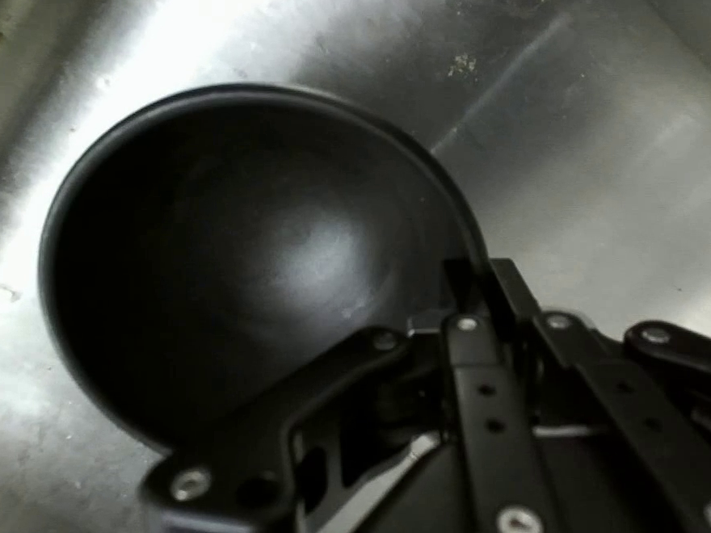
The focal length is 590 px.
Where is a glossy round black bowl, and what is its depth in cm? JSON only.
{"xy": [260, 220], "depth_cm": 20.9}
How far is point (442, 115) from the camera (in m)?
0.242
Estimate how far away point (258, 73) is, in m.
0.234
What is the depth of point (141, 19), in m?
0.223
